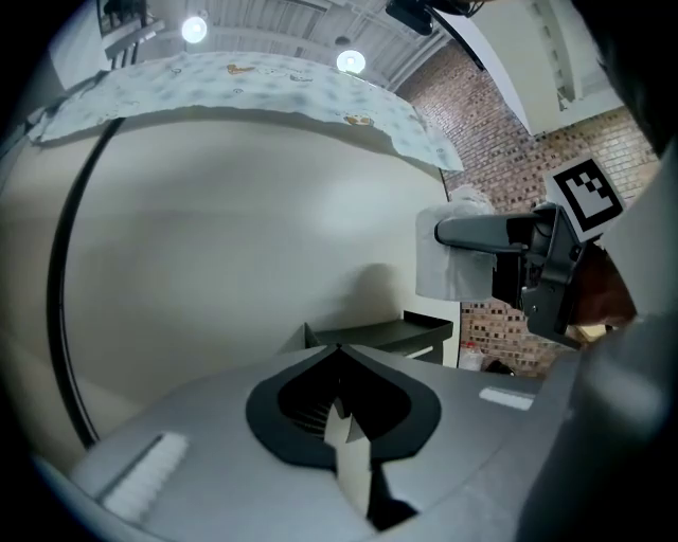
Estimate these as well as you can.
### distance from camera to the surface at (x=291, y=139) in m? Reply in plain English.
From where the picture was taken, the surface at (x=291, y=139) is about 0.236 metres away.

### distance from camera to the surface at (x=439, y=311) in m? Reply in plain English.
From where the picture was taken, the surface at (x=439, y=311) is about 0.320 metres away.

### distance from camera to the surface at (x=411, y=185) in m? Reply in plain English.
From where the picture was taken, the surface at (x=411, y=185) is about 0.340 metres away.

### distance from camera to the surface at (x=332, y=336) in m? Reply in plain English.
From where the picture was taken, the surface at (x=332, y=336) is about 0.199 metres away.

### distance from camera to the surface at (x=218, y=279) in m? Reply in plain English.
From where the picture was taken, the surface at (x=218, y=279) is about 0.175 metres away.

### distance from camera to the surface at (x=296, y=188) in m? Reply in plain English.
From where the picture was taken, the surface at (x=296, y=188) is about 0.230 metres away.

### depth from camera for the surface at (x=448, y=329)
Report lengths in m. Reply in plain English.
By my estimate, the surface at (x=448, y=329) is 0.177 metres from the camera.

